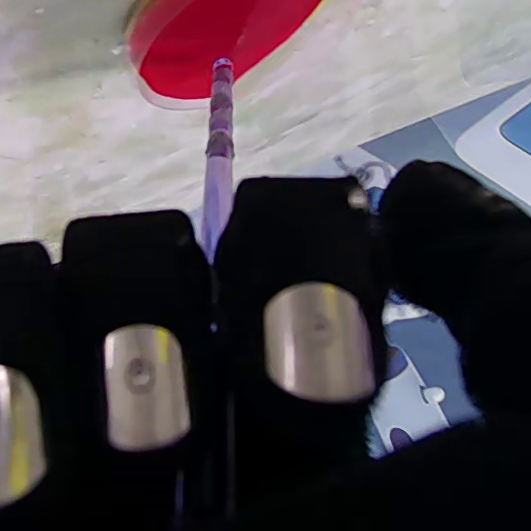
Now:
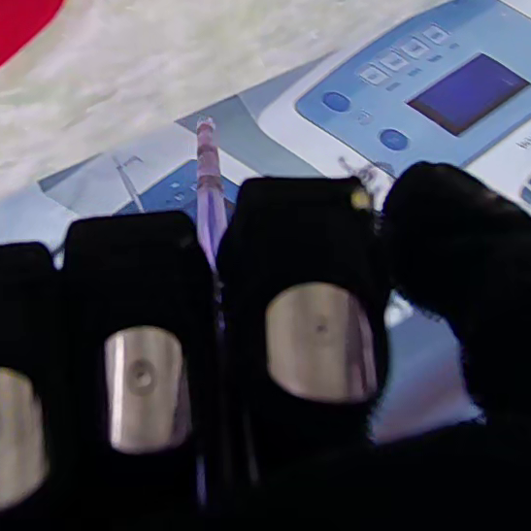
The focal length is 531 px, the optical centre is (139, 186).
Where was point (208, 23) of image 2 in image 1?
[440, 38]
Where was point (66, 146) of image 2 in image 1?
[249, 169]
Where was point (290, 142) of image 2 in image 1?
[495, 172]
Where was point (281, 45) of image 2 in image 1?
[505, 61]
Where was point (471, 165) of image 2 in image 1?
out of view
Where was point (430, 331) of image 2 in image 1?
out of view
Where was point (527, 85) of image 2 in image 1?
out of view
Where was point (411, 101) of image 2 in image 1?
out of view
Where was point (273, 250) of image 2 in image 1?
on the gripper
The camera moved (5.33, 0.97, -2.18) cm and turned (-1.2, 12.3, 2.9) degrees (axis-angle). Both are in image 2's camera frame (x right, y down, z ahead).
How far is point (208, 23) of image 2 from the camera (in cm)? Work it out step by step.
Same point in image 1: (440, 38)
Lens distortion: small
Without the rotation = (440, 38) rotated by (1.2, -12.3, -2.9) degrees = (298, 28)
Shift in x = 298 - 208 = 90 px
Pixels from centre = 298 - 139 = 159 px
Depth = (focal length · move right - pixels from centre · move ahead) / shift = (531 · 5.33 - 159 · (-2.18)) / 90 = (2830.23 - (-346.62)) / 90 = 3176.85 / 90 = 35.3 cm
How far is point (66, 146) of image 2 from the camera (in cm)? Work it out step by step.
Same point in image 1: (249, 169)
Lens distortion: small
Without the rotation = (249, 169) rotated by (1.2, -12.3, -2.9) degrees = (132, 156)
Shift in x = 132 - 66 = 66 px
Pixels from centre = 132 - 139 = -7 px
Depth = (focal length · move right - pixels from centre · move ahead) / shift = (531 · 5.33 - (-7) · (-2.18)) / 66 = (2830.23 - 15.26) / 66 = 2814.97 / 66 = 42.7 cm
